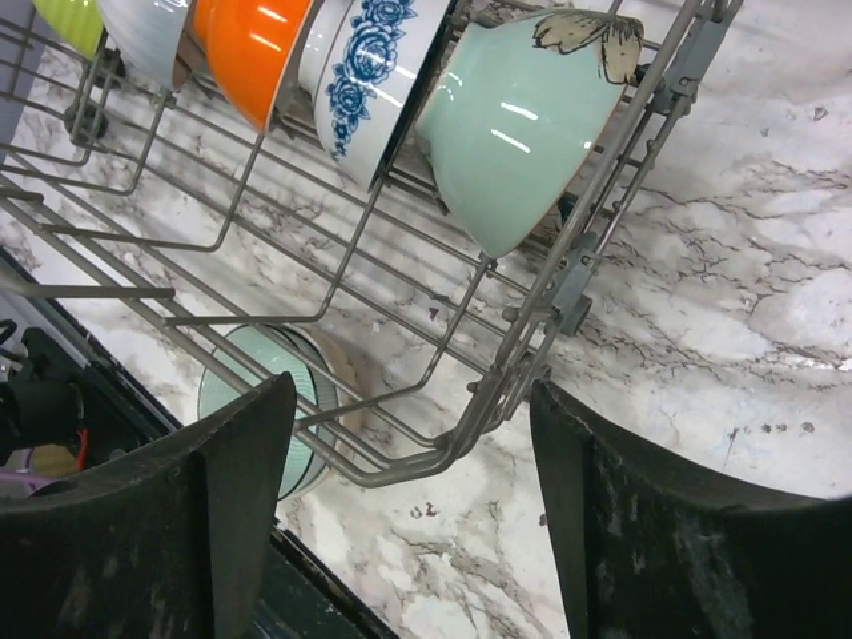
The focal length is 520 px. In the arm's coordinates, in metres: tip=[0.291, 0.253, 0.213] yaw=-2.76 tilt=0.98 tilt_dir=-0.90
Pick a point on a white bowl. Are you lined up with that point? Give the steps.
White bowl: pixel (386, 39)
Spot straight below the gripper: (511, 373)
Gap right in the image ≈ -0.039 m
Gap up in the image ≈ 0.148 m
Image right, in the arm's axes = (cos(yaw), sin(yaw)) = (cos(-2.76), sin(-2.76)) = (-0.928, -0.372)
Image up, in the arm's axes = (-sin(yaw), cos(yaw)) = (0.372, -0.928)
Move = gap right × image right + gap up × image up = -0.039 × (-0.928, -0.372) + 0.148 × (0.372, -0.928) = (0.091, -0.123) m
New position = tip + move = (0.291, 0.253) + (0.091, -0.123) = (0.382, 0.130) m
Length of the move = √(0.091² + (-0.123)²) = 0.153 m
Lined up (within 0.02 m)? 0.153 ≥ 0.02, so no
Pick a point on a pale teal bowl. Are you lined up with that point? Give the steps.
Pale teal bowl: pixel (525, 96)
Spot straight below the gripper: (511, 373)
Gap right in the image ≈ 0.022 m
Gap up in the image ≈ 0.109 m
Image right, in the arm's axes = (cos(yaw), sin(yaw)) = (cos(-2.76), sin(-2.76)) = (-0.928, -0.372)
Image up, in the arm's axes = (-sin(yaw), cos(yaw)) = (0.372, -0.928)
Move = gap right × image right + gap up × image up = 0.022 × (-0.928, -0.372) + 0.109 × (0.372, -0.928) = (0.020, -0.109) m
New position = tip + move = (0.291, 0.253) + (0.020, -0.109) = (0.311, 0.144) m
Length of the move = √(0.020² + (-0.109)²) = 0.111 m
Lined up (within 0.02 m)? 0.111 ≥ 0.02, so no
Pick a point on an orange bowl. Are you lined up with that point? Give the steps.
Orange bowl: pixel (253, 33)
Spot straight below the gripper: (511, 373)
Gap right in the image ≈ -0.121 m
Gap up in the image ≈ 0.178 m
Image right, in the arm's axes = (cos(yaw), sin(yaw)) = (cos(-2.76), sin(-2.76)) = (-0.928, -0.372)
Image up, in the arm's axes = (-sin(yaw), cos(yaw)) = (0.372, -0.928)
Move = gap right × image right + gap up × image up = -0.121 × (-0.928, -0.372) + 0.178 × (0.372, -0.928) = (0.179, -0.120) m
New position = tip + move = (0.291, 0.253) + (0.179, -0.120) = (0.470, 0.133) m
Length of the move = √(0.179² + (-0.120)²) = 0.216 m
Lined up (within 0.02 m)? 0.216 ≥ 0.02, so no
